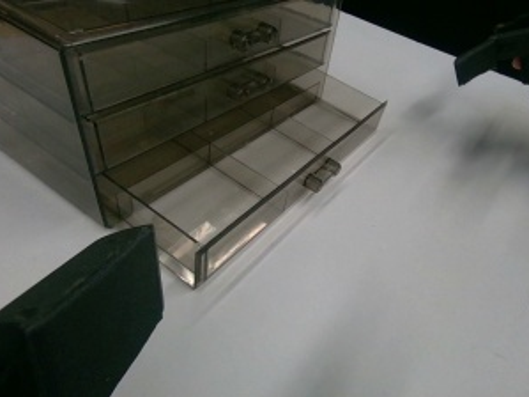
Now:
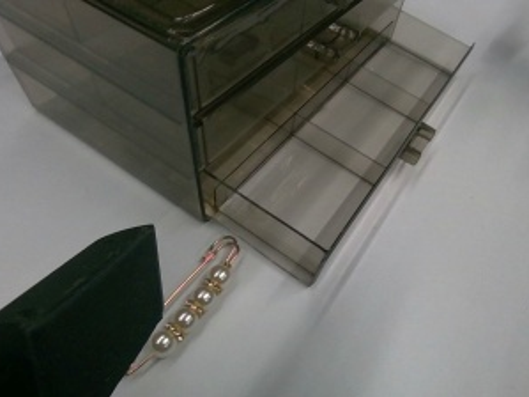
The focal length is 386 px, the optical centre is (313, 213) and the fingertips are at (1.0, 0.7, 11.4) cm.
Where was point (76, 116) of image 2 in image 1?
[12, 137]
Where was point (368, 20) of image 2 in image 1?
[291, 76]
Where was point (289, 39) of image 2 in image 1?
[193, 72]
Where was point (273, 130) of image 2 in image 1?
[184, 153]
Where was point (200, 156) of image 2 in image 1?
[96, 157]
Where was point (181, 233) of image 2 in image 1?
[83, 237]
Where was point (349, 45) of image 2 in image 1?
[260, 88]
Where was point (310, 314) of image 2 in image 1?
[191, 314]
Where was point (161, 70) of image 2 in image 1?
[52, 70]
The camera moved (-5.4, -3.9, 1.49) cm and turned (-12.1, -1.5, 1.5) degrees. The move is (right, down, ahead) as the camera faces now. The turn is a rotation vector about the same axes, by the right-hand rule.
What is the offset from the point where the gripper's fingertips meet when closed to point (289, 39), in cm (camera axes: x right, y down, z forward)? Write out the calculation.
Same point in image 1: (193, 72)
Lens distortion: small
With the camera's turn undone = (193, 72) rotated by (12.1, 1.5, -1.5) degrees = (187, -24)
Disparity in x = 187 − 289 = -102 px
Pixels from centre = 187 − 313 = -126 px
Depth = (focal length × move right − pixels from centre × move ahead) / disparity = (386 × (-5.4) − (-126) × 1.49) / (-102) = (-2084.4 − (-187.74)) / (-102) = -1896.66 / (-102) = 18.6 cm
Right of the camera = (x − centre x) × depth / focal length = (289 − 313) × 18.6 / 386 = -1.2 cm
Down from the camera = (y − centre y) × depth / focal length = (39 − 213) × 18.6 / 386 = -8.4 cm
From the fingertips = (right, down, depth) − fingertips = (-1.2, -8.4, 18.6) − (1.0, 0.7, 11.4) = (-2.2, -9.1, 7.2) cm
Would the fingertips close on that exact spot? no
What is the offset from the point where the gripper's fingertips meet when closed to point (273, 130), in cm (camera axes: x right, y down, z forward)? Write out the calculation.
Same point in image 1: (184, 153)
Lens distortion: small
With the camera's turn undone = (184, 153) rotated by (12.1, 1.5, -1.5) degrees = (186, 70)
Disparity in x = 186 − 273 = -87 px
Pixels from centre = 186 − 313 = -127 px
Depth = (focal length × move right − pixels from centre × move ahead) / disparity = (386 × (-5.4) − (-127) × 1.49) / (-87) = (-2084.4 − (-189.23)) / (-87) = -1895.17 / (-87) = 21.8 cm
Right of the camera = (x − centre x) × depth / focal length = (273 − 313) × 21.8 / 386 = -2.3 cm
Down from the camera = (y − centre y) × depth / focal length = (130 − 213) × 21.8 / 386 = -4.7 cm
From the fingertips = (right, down, depth) − fingertips = (-2.3, -4.7, 21.8) − (1.0, 0.7, 11.4) = (-3.3, -5.4, 10.4) cm
Would the fingertips close on that exact spot? no
